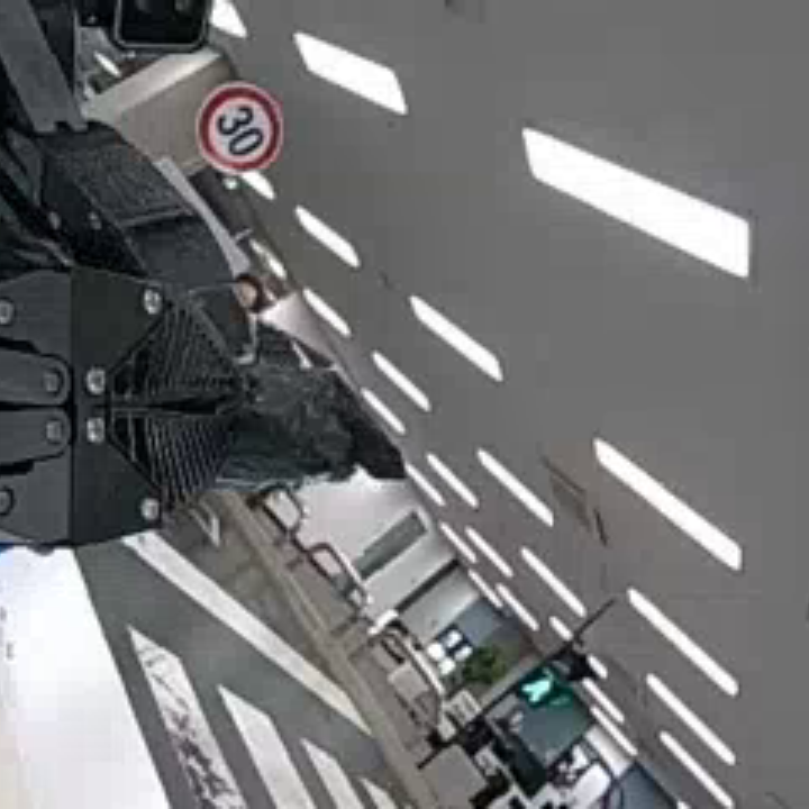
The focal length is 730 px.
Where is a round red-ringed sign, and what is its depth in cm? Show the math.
Pixel: (241, 129)
Edge pixels: (239, 82), (239, 173)
Apparent size = 173 - 82 = 91 px
Actual size: about 45.2 cm
Depth = focal length * actual size / apparent size = 730 * 45.2 / 91 = 362.6 cm
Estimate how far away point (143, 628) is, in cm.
329.0
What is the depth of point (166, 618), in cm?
369.6
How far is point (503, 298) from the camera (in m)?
4.776
